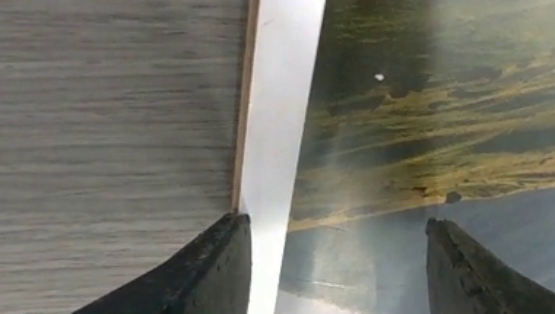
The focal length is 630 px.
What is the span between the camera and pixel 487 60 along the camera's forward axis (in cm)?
12.7

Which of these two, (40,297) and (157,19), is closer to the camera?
(157,19)

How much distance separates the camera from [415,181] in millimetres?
149

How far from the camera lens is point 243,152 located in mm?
138

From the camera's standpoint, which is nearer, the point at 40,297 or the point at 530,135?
the point at 530,135

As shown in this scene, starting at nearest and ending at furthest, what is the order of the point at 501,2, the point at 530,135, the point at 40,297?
the point at 501,2, the point at 530,135, the point at 40,297

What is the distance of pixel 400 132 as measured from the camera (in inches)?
5.46

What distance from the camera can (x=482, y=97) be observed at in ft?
0.438

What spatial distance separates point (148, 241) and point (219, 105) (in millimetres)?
44

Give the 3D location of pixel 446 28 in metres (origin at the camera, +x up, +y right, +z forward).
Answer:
(0.026, 0.034, 0.122)

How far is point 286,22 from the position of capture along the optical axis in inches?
4.64

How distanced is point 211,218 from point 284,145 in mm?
29

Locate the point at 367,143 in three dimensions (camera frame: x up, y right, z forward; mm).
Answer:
(3, 20, 141)

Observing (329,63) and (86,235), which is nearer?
(329,63)

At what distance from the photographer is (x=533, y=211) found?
15.7cm

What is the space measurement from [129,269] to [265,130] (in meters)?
0.056

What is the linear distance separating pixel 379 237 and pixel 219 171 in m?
0.045

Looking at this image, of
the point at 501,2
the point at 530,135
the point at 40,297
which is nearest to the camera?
the point at 501,2

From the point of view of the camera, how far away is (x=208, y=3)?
11.8 centimetres

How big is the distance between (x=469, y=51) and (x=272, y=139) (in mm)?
45

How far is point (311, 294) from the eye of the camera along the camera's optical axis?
173 mm

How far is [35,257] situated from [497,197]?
0.114 meters

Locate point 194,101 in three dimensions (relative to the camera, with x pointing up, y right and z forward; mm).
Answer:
(11, -16, 132)
